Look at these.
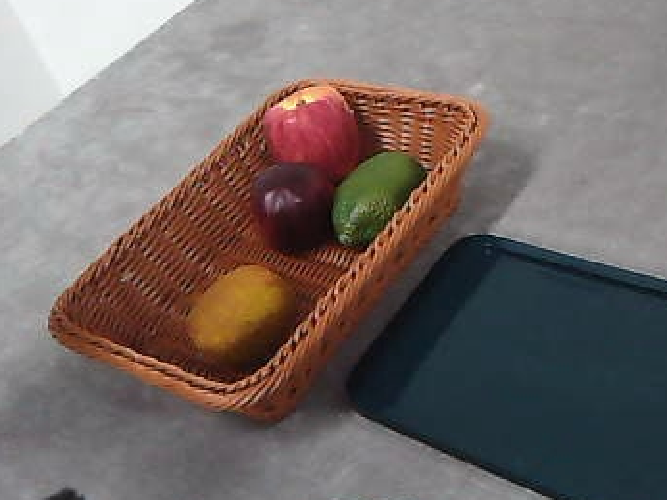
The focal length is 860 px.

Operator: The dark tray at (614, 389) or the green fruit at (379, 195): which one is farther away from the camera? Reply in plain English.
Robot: The green fruit is further.
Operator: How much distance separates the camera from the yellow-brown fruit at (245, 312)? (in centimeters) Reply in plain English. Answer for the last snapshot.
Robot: The yellow-brown fruit at (245, 312) sits about 54.5 cm away.
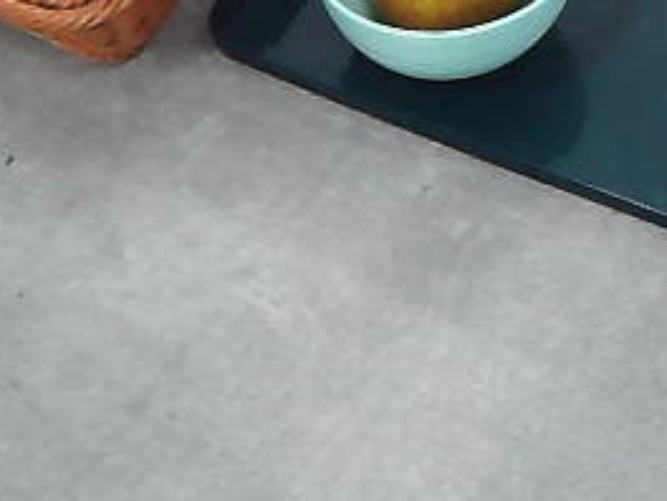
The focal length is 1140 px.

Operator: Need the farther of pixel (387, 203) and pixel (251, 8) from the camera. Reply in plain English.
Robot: Pixel (251, 8) is deeper.
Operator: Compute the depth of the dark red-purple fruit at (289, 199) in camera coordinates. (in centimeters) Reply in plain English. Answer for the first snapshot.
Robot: 60.0 cm or so.
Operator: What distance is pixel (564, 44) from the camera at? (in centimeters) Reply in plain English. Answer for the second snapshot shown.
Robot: Close to 52.0 cm.
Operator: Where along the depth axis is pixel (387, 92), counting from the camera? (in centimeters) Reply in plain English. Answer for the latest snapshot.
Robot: That's 51.8 cm.
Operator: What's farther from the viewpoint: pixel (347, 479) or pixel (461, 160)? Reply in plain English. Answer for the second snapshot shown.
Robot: Looks like pixel (461, 160).
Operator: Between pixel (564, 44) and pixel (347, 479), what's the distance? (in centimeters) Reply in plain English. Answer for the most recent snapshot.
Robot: Just about 22.7 cm.
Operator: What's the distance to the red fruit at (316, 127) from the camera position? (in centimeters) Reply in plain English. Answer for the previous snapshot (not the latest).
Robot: Depth: 63.4 cm.
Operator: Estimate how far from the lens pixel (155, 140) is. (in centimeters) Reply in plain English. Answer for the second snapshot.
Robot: Its depth is about 52.4 cm.
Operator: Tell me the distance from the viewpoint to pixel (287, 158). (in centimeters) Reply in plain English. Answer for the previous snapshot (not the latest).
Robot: Its depth is about 64.8 cm.
